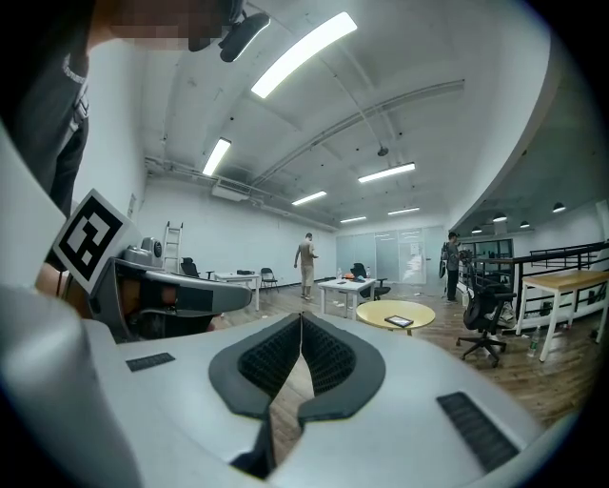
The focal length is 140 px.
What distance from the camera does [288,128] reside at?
89.62 inches

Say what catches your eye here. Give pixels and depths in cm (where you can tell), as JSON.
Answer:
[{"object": "standing person", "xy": [307, 253], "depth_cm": 385.3}, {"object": "round yellow worktop", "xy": [370, 313], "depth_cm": 98.6}, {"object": "white rectangular worktop", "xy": [347, 284]}, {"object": "black office chair", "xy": [486, 318]}]

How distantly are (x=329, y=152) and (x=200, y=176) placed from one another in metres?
3.31

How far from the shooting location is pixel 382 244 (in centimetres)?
607.4

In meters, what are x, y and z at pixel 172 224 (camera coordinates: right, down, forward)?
(-3.363, -0.448, 2.971)

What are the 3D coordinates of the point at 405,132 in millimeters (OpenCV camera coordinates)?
(2172, -2308, 2198)

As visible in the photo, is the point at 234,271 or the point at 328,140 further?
the point at 234,271

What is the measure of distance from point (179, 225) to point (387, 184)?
6.62 meters

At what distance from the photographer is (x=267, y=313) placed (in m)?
2.74

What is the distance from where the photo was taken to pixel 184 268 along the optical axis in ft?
9.27

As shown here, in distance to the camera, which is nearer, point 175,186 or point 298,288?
point 175,186

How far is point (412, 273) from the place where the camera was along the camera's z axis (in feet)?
16.44

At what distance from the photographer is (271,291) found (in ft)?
15.23

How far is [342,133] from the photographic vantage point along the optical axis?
2566mm

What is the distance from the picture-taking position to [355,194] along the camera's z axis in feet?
18.14

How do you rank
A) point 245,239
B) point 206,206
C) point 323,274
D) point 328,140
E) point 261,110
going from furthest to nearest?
point 323,274
point 245,239
point 206,206
point 328,140
point 261,110

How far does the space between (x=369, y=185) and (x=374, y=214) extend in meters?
2.15

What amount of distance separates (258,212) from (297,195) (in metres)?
1.73
